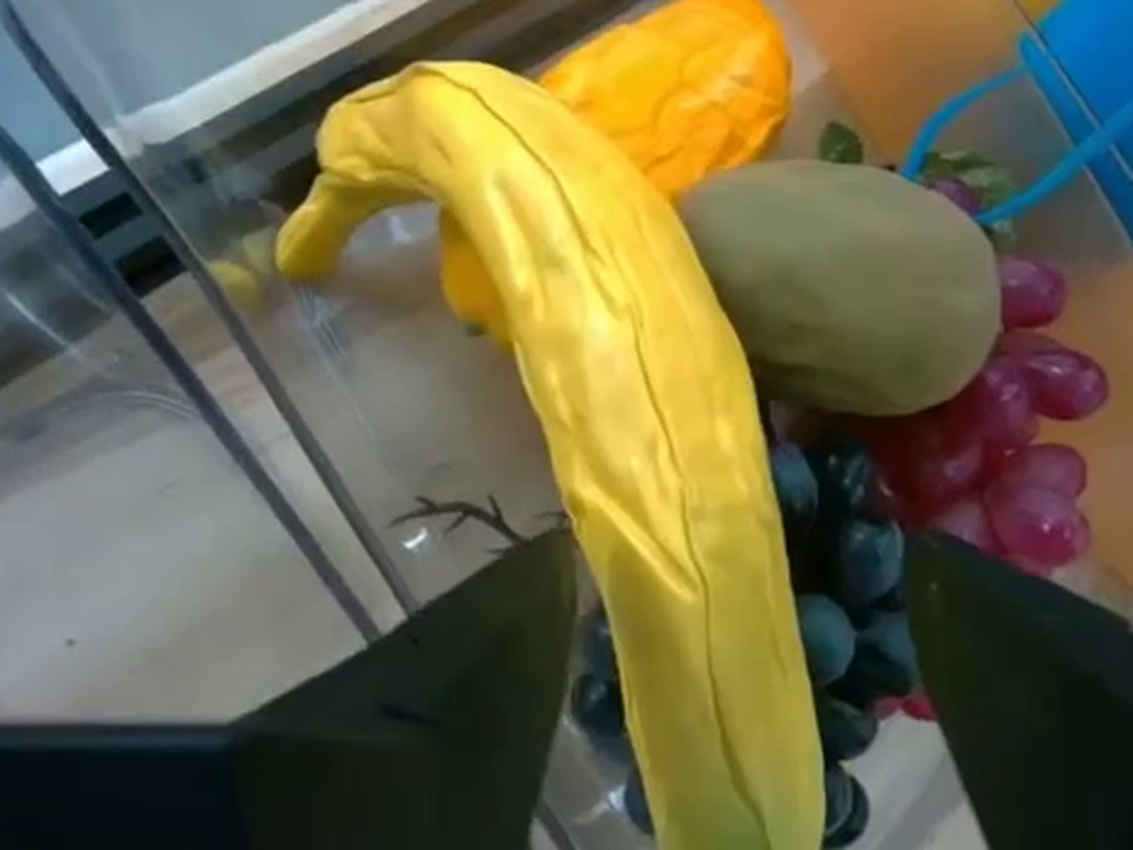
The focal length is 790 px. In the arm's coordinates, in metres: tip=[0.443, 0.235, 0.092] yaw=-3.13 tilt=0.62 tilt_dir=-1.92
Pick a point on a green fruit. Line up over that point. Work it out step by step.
Green fruit: pixel (836, 289)
Spot straight below the gripper: (738, 556)
Offset right in the image ≈ 0.026 m
Offset up in the image ≈ 0.051 m
Image right, in the arm's axes = (cos(yaw), sin(yaw)) = (cos(-3.13), sin(-3.13)) = (-1.000, -0.012)
Image up, in the arm's axes = (-sin(yaw), cos(yaw)) = (0.012, -1.000)
Move = offset right * image right + offset up * image up = 0.026 * (-1.000, -0.012) + 0.051 * (0.012, -1.000) = (-0.025, -0.051) m
Goal = tip + move = (0.443, 0.235) + (-0.025, -0.051) = (0.418, 0.184) m
Distance to move = sqrt((-0.025)^2 + (-0.051)^2) = 0.057 m
Lined up before moving (within 0.02 m)? 0.057 >= 0.02, so no
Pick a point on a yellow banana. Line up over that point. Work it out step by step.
Yellow banana: pixel (645, 435)
Spot straight below the gripper: (738, 556)
Offset right in the image ≈ -0.014 m
Offset up in the image ≈ 0.017 m
Image right, in the arm's axes = (cos(yaw), sin(yaw)) = (cos(-3.13), sin(-3.13)) = (-1.000, -0.012)
Image up, in the arm's axes = (-sin(yaw), cos(yaw)) = (0.012, -1.000)
Move = offset right * image right + offset up * image up = -0.014 * (-1.000, -0.012) + 0.017 * (0.012, -1.000) = (0.014, -0.017) m
Goal = tip + move = (0.443, 0.235) + (0.014, -0.017) = (0.457, 0.218) m
Distance to move = sqrt(0.014^2 + (-0.017)^2) = 0.022 m
Lined up before moving (within 0.02 m)? 0.022 >= 0.02, so no
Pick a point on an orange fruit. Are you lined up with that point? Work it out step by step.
Orange fruit: pixel (645, 94)
Spot straight below the gripper: (738, 556)
Offset right in the image ≈ -0.005 m
Offset up in the image ≈ 0.105 m
Image right, in the arm's axes = (cos(yaw), sin(yaw)) = (cos(-3.13), sin(-3.13)) = (-1.000, -0.012)
Image up, in the arm's axes = (-sin(yaw), cos(yaw)) = (0.012, -1.000)
Move = offset right * image right + offset up * image up = -0.005 * (-1.000, -0.012) + 0.105 * (0.012, -1.000) = (0.006, -0.105) m
Goal = tip + move = (0.443, 0.235) + (0.006, -0.105) = (0.449, 0.130) m
Distance to move = sqrt(0.006^2 + (-0.105)^2) = 0.105 m
Lined up (within 0.02 m)? 0.105 >= 0.02, so no
